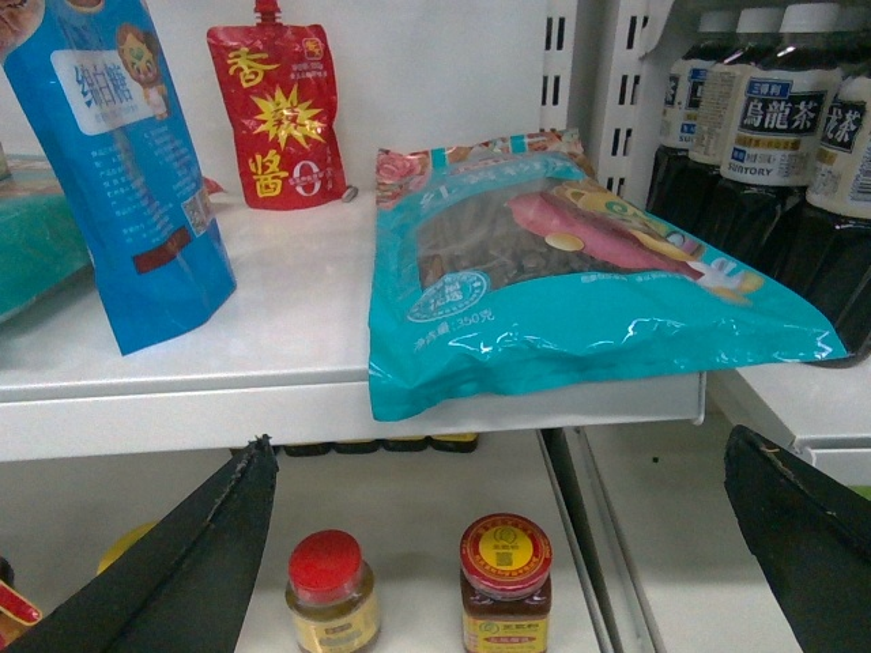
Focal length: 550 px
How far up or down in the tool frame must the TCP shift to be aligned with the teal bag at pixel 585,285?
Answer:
down by 3.6 cm
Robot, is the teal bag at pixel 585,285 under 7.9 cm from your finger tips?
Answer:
no
